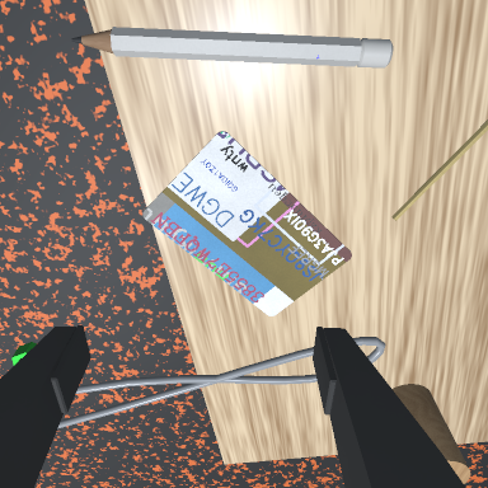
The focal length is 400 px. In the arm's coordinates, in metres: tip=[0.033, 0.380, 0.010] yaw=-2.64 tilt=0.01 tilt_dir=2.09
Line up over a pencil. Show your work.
Pencil: at (242, 47)
Spot straight below the gripper: (214, 217)
Offset right in the picture ~ 0.012 m
Offset up in the picture ~ 0.069 m
Picture right, in the arm's axes = (cos(yaw), sin(yaw)) = (cos(-2.64), sin(-2.64)) = (-0.877, -0.481)
Picture up, in the arm's axes = (-sin(yaw), cos(yaw)) = (0.481, -0.877)
Move = offset right * picture right + offset up * picture up = 0.012 * (-0.877, -0.481) + 0.069 * (0.481, -0.877) = (0.023, -0.066) m
Target = tip + move = (0.033, 0.380) + (0.023, -0.066) = (0.056, 0.314) m
Distance to move = sqrt(0.023**2 + (-0.066)**2) = 0.070 m
Lined up already (within 0.02 m)? 0.070 >= 0.02, so no
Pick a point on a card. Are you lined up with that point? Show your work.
Card: at (245, 226)
Spot straight below the gripper: (214, 217)
Offset right in the picture ~ 0.015 m
Offset up in the picture ~ -0.005 m
Picture right, in the arm's axes = (cos(yaw), sin(yaw)) = (cos(-2.64), sin(-2.64)) = (-0.877, -0.481)
Picture up, in the arm's axes = (-sin(yaw), cos(yaw)) = (0.481, -0.877)
Move = offset right * picture right + offset up * picture up = 0.015 * (-0.877, -0.481) + (-0.005) * (0.481, -0.877) = (-0.016, -0.003) m
Target = tip + move = (0.033, 0.380) + (-0.016, -0.003) = (0.017, 0.377) m
Distance to move = sqrt((-0.016)**2 + (-0.003)**2) = 0.016 m
Lined up (within 0.02 m)? 0.016 < 0.02, so yes
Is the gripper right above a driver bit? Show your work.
Driver bit: at (463, 149)
Spot straight below the gripper: (214, 217)
Offset right in the picture ~ 0.101 m
Offset up in the picture ~ 0.032 m
Picture right, in the arm's axes = (cos(yaw), sin(yaw)) = (cos(-2.64), sin(-2.64)) = (-0.877, -0.481)
Picture up, in the arm's axes = (-sin(yaw), cos(yaw)) = (0.481, -0.877)
Move = offset right * picture right + offset up * picture up = 0.101 * (-0.877, -0.481) + 0.032 * (0.481, -0.877) = (-0.073, -0.077) m
Target = tip + move = (0.033, 0.380) + (-0.073, -0.077) = (-0.040, 0.303) m
Distance to move = sqrt((-0.073)**2 + (-0.077)**2) = 0.106 m
Lined up (within 0.02 m)? 0.106 >= 0.02, so no
